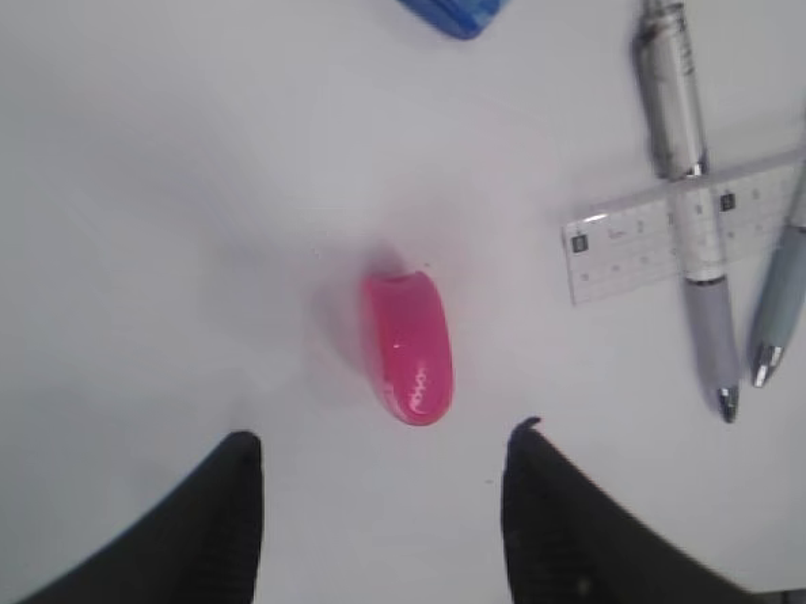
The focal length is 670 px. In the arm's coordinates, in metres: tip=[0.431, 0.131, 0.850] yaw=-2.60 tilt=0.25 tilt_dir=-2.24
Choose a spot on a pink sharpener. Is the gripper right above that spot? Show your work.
Pink sharpener: pixel (409, 361)
Spot straight below the gripper: (315, 332)
Offset right in the image: about 0.019 m
Offset up in the image: about 0.003 m
Image right, in the arm's axes = (cos(yaw), sin(yaw)) = (cos(-2.60), sin(-2.60)) = (-0.857, -0.516)
Image up, in the arm's axes = (-sin(yaw), cos(yaw)) = (0.516, -0.857)
Move = offset right * image right + offset up * image up = 0.019 * (-0.857, -0.516) + 0.003 * (0.516, -0.857) = (-0.015, -0.012) m
New position = tip + move = (0.431, 0.131) + (-0.015, -0.012) = (0.416, 0.119) m
Distance to move = sqrt((-0.015)^2 + (-0.012)^2) = 0.019 m
Lined up (within 0.02 m)? 0.019 < 0.02, so yes
